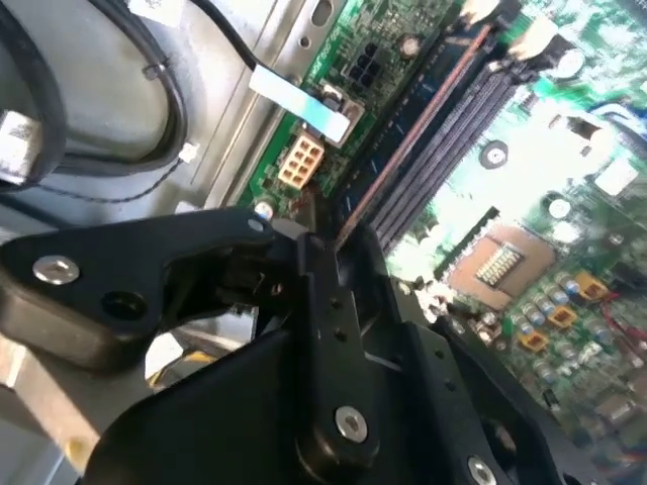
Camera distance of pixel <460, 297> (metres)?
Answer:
approximately 0.19 metres
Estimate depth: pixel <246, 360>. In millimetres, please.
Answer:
approximately 75 millimetres
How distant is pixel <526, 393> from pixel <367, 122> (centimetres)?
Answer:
approximately 10 centimetres
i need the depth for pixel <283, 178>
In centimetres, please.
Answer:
approximately 15 centimetres
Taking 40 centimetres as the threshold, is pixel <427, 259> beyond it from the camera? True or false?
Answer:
false
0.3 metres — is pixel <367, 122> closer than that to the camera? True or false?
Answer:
true
